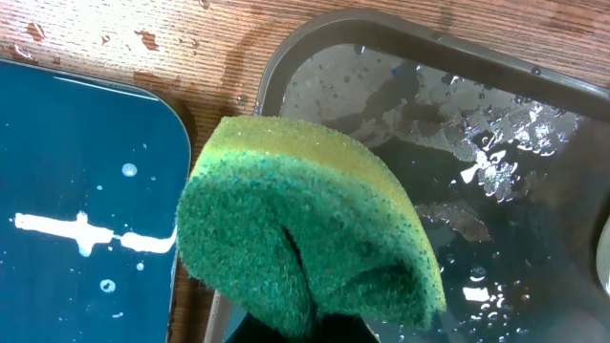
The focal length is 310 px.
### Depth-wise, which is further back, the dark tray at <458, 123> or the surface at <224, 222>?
That's the dark tray at <458, 123>.

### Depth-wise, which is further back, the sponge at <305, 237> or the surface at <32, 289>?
That's the surface at <32, 289>.

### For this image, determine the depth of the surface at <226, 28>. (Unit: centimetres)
Estimated at 15.3 cm.

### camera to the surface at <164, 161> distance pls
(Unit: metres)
0.168 m.

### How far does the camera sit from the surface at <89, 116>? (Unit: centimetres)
I'd estimate 15.6 cm.

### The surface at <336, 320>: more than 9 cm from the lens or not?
Nope

